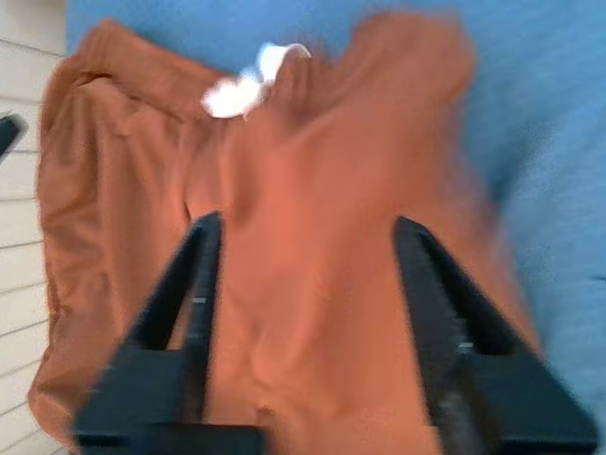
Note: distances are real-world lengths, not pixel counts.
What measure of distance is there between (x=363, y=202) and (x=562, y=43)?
0.12 m

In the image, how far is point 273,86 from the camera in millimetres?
234

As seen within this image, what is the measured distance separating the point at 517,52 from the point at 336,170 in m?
0.11

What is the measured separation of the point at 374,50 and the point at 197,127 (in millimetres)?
111

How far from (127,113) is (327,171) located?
16.0 cm

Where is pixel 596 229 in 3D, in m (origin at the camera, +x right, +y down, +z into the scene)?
(0.142, 0.001, 0.206)

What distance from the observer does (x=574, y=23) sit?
0.20 m

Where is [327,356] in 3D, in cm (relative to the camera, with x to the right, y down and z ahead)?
(1.3, 7.2, 22.9)

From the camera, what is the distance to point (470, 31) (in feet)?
0.71

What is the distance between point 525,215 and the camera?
0.709ft

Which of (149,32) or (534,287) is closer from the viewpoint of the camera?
(534,287)

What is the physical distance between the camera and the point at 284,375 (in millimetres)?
232

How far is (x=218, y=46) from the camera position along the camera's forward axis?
0.27 metres

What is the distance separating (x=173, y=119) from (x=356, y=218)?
150 mm

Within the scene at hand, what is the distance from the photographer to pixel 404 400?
22.2cm

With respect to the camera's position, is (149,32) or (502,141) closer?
(502,141)

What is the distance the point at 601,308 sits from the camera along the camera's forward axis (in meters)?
0.21

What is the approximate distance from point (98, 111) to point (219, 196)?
0.13 m

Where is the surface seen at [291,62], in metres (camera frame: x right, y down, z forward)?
(-0.007, -0.094, 0.233)

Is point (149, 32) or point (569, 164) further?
point (149, 32)

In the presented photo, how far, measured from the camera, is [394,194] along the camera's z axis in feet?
0.65
